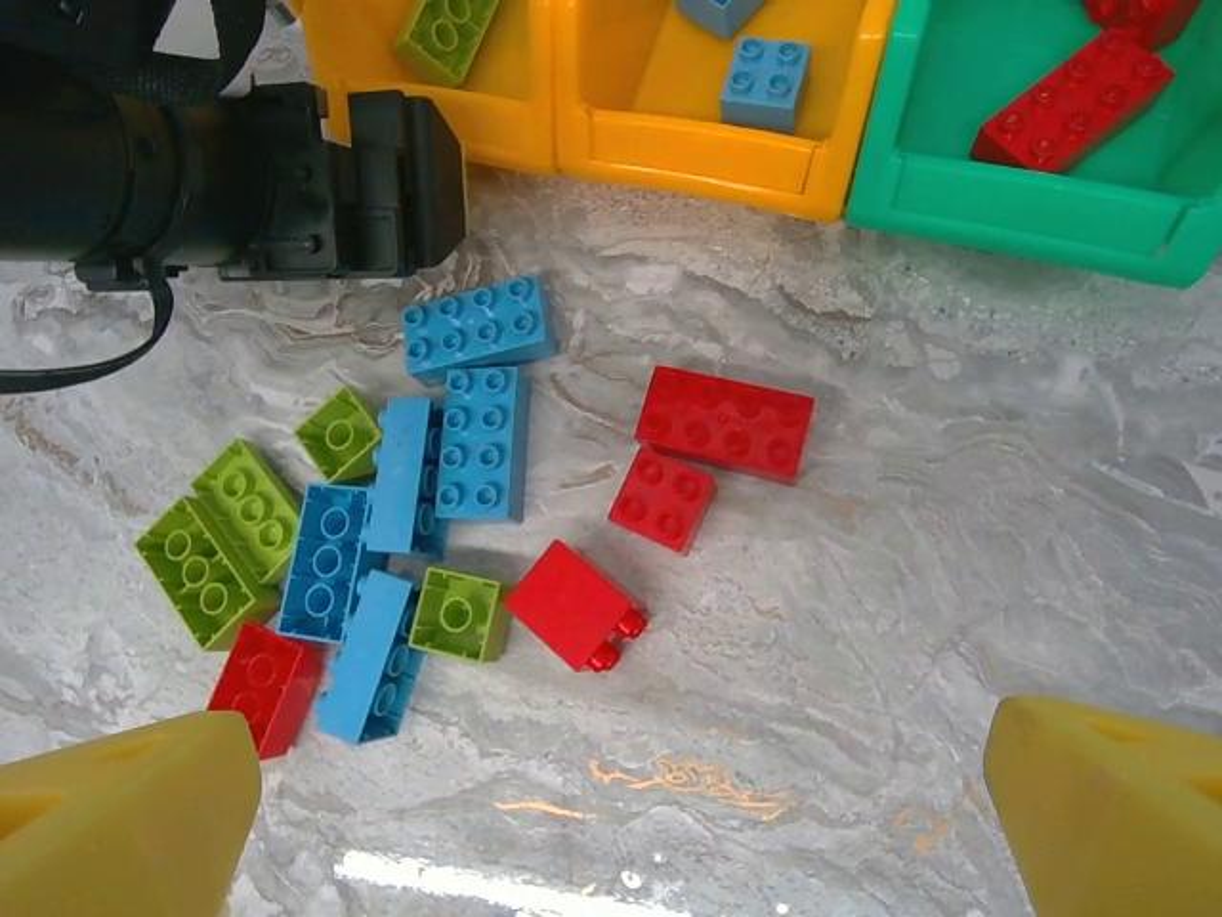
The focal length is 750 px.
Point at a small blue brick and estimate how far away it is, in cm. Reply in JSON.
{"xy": [760, 94], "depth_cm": 31.1}
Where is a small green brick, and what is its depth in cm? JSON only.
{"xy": [461, 621], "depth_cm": 29.6}
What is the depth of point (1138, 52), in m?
0.28
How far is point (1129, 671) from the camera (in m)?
0.25
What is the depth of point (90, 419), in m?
0.38
